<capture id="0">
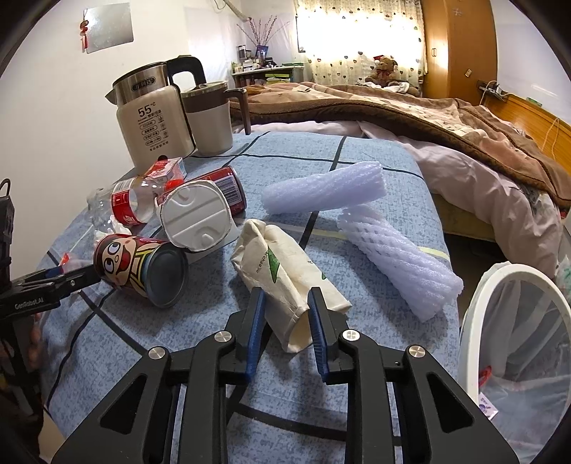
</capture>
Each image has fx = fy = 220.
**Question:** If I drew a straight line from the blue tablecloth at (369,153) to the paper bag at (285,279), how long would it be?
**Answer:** approx 0.294 m

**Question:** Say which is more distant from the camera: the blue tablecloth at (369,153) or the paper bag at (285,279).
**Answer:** The blue tablecloth sits farther back.

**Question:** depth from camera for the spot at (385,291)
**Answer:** The depth is 0.149 m.

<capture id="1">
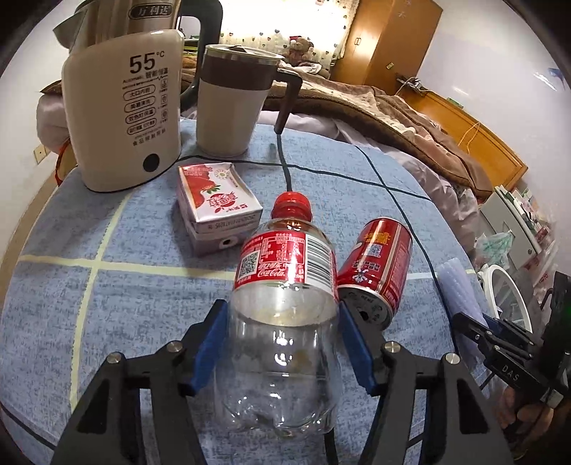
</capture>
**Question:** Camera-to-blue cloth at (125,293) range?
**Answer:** Its depth is about 0.122 m.

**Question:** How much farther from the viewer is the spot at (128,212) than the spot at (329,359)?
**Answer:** Just about 0.074 m.

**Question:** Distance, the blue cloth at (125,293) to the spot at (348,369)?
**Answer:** I get 0.164 m.

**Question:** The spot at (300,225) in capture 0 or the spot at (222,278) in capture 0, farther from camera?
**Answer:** It's the spot at (300,225) in capture 0.

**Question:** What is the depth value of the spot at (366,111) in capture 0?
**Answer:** Somewhere near 0.494 m.

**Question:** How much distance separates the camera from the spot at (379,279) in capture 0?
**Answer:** Close to 0.157 m.

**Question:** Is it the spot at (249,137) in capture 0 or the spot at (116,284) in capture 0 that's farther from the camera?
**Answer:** The spot at (249,137) in capture 0 sits farther back.

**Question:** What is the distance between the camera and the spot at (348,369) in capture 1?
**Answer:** 0.131 m, roughly.

